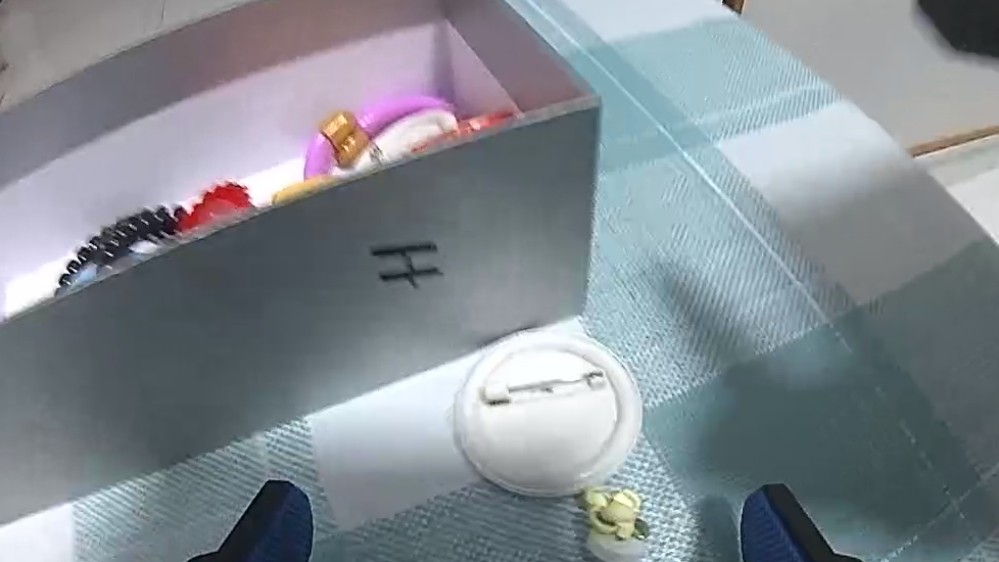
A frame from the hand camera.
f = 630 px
Determine whether the white pin badge is narrower than 4 in. Yep
Between the small yellow charm and the white pin badge, which is at greater depth? Tell me briefly. The white pin badge is the more distant one.
Could you work out the distance between the white pin badge @ (549, 418) and the grey box @ (281, 331)? Tell me briefly. They're about 2.4 in apart.
Range to the grey box? Tell me briefly. 4.6 in from the camera.
